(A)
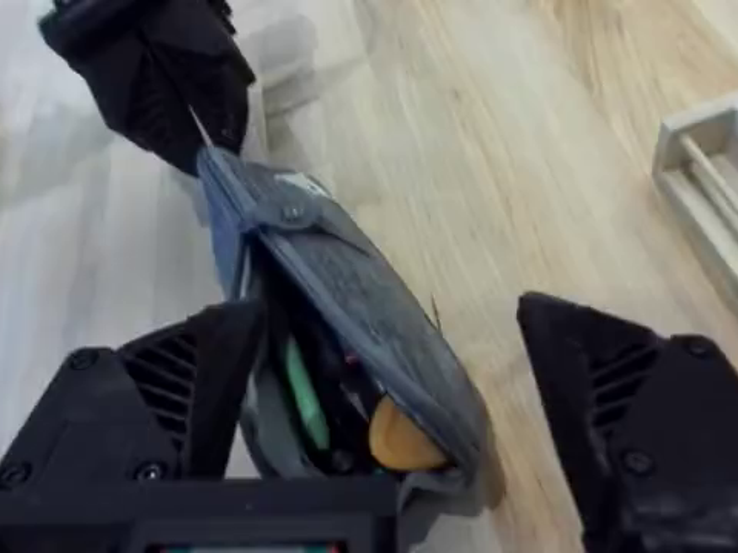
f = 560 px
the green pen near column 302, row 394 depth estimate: 10.2in
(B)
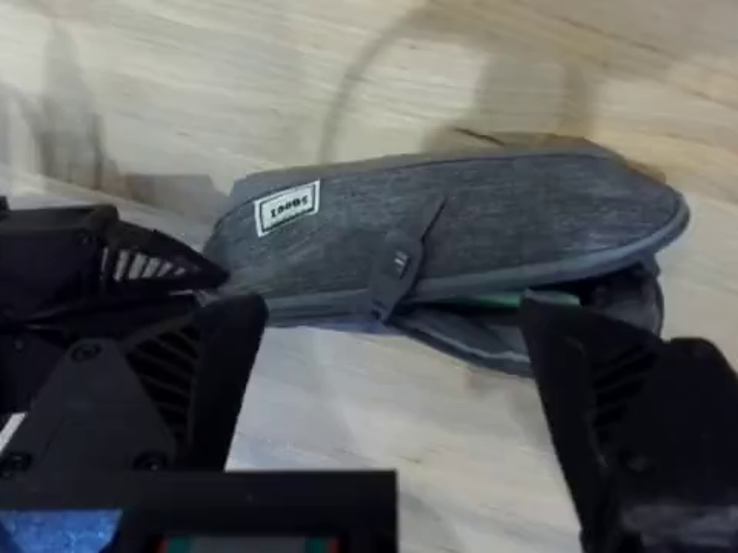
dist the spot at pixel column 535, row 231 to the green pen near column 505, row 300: 1.6in
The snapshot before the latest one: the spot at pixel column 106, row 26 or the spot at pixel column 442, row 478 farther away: The spot at pixel column 106, row 26
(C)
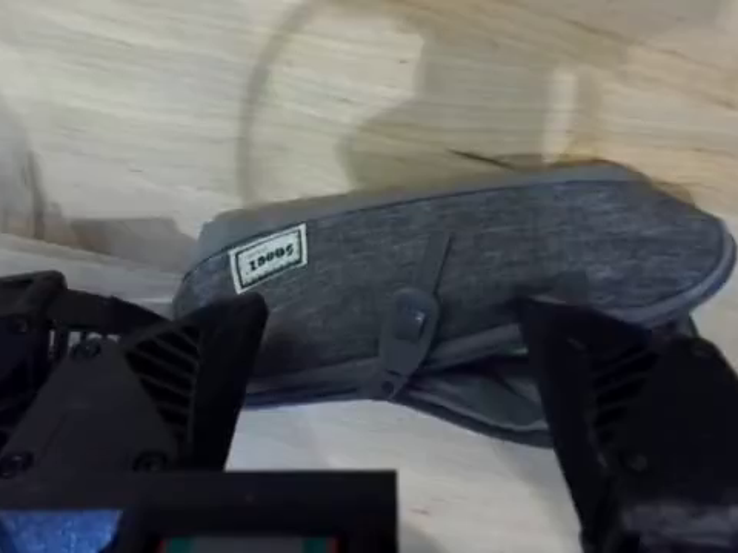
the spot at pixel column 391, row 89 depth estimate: 10.0in
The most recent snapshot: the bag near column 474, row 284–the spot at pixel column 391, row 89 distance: 4.1in
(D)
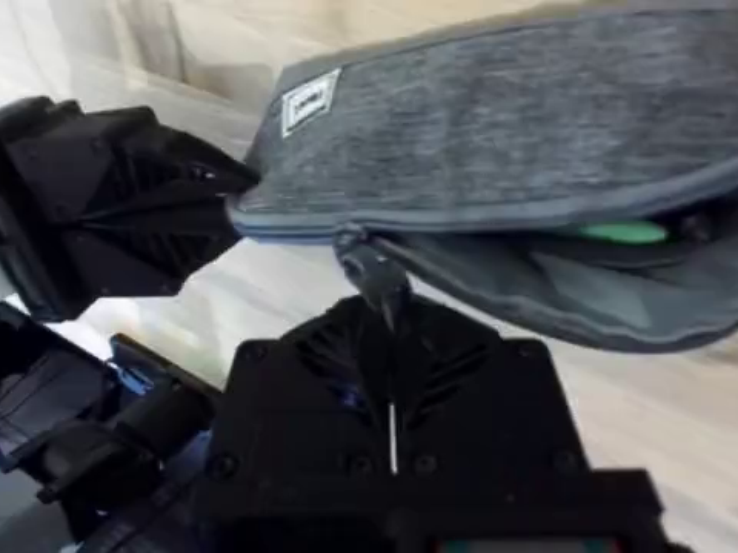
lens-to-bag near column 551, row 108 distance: 6.5in
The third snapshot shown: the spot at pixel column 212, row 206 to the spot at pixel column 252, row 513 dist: 8.1in
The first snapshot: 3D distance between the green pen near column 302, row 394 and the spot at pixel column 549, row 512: 4.9in
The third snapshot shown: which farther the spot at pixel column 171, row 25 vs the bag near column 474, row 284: The spot at pixel column 171, row 25
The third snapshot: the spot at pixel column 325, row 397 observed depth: 8.2in
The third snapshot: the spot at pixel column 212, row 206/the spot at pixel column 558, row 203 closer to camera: The spot at pixel column 558, row 203
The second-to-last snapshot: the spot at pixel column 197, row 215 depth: 11.1in
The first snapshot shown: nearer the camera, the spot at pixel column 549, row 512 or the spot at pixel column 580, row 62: The spot at pixel column 549, row 512
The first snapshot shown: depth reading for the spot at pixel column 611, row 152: 13.3in
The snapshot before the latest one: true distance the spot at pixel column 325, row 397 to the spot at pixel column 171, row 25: 7.0in
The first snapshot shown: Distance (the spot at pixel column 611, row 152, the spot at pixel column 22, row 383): 16.0in
